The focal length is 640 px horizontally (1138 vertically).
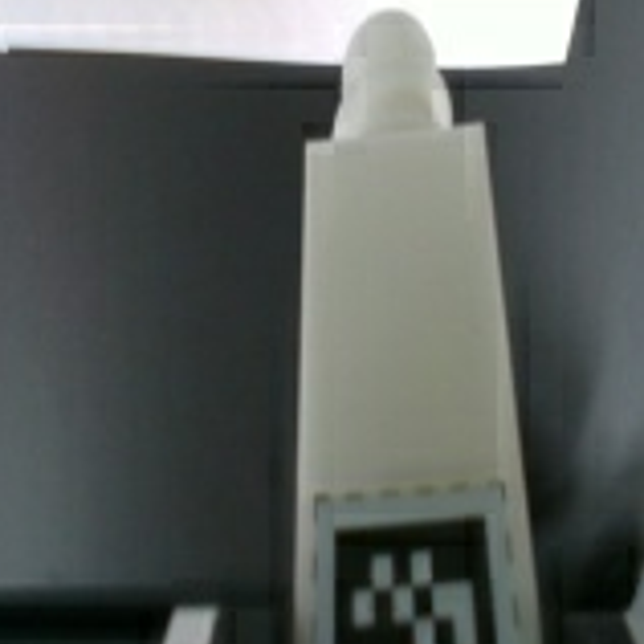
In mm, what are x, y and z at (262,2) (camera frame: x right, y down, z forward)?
(-17, -53, 191)

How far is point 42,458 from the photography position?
382mm

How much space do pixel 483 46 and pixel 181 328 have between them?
179 mm

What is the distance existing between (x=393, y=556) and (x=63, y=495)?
36.6 centimetres

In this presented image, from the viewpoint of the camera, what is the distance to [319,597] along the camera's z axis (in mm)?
75

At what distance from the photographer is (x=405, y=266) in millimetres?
88

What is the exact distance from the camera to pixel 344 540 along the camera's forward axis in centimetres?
7.7

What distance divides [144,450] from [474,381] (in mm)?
317

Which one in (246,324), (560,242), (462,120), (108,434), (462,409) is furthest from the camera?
(108,434)

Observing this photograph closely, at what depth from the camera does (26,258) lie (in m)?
0.301

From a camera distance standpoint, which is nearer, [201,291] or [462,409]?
[462,409]

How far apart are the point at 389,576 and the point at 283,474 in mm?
309

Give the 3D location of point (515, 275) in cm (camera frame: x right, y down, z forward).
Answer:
(8.9, -1.2, 28.9)

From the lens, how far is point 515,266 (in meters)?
0.287

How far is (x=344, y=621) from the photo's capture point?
74mm

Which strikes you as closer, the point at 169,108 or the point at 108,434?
the point at 169,108

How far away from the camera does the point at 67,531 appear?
0.423 m

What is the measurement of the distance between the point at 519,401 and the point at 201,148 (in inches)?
7.15

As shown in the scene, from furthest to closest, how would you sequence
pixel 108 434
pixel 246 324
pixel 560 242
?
pixel 108 434 > pixel 246 324 > pixel 560 242

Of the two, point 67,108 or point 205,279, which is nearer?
point 67,108

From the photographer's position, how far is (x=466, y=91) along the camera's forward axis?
9.52 inches

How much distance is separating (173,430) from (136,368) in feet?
0.114

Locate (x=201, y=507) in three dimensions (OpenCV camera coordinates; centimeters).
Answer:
(-7.3, 6.4, 40.3)
